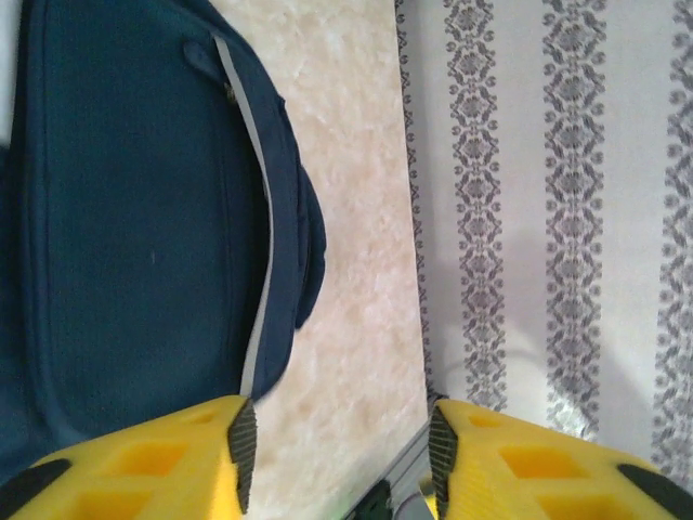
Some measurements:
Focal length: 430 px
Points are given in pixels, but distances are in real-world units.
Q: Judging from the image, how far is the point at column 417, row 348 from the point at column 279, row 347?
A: 44.8 cm
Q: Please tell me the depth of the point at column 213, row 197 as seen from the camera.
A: 24.6 cm
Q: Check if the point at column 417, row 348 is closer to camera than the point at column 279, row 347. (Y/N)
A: N
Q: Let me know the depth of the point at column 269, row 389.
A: 26.3 cm
